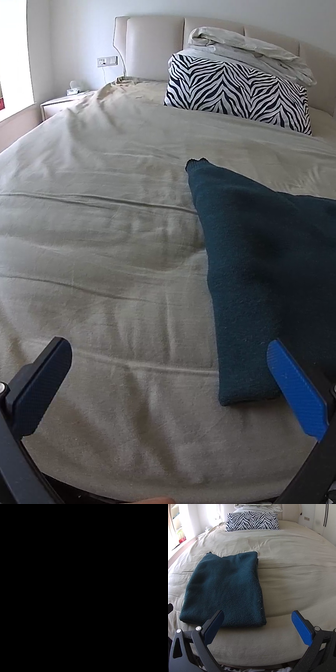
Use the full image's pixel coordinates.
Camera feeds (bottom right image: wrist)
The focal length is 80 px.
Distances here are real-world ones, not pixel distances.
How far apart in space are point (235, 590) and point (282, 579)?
0.143 meters

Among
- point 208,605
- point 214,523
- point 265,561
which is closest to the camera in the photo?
point 208,605

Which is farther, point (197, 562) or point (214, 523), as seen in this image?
point (214, 523)

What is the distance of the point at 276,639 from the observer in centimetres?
13.8

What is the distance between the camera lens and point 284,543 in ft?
1.365

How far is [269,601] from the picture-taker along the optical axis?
19.5 centimetres

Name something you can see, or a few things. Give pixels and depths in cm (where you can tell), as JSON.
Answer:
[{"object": "zebra-striped pillow", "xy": [252, 520], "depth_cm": 65.6}, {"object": "crumpled white duvet", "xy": [258, 505]}]

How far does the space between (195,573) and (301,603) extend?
1.089 feet

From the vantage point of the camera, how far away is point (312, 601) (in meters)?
0.179

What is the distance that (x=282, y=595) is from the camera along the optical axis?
20.2 cm

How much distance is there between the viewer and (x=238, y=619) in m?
0.146

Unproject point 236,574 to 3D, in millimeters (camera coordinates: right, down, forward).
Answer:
(-42, -37, 219)

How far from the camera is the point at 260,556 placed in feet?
1.083

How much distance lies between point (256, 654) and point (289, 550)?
17.08 inches

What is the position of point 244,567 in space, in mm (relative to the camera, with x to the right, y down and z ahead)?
(-22, -60, 228)

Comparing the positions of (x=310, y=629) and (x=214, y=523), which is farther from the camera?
(x=214, y=523)

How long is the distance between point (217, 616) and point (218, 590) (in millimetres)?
109

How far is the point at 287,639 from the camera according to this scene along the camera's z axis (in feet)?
0.439
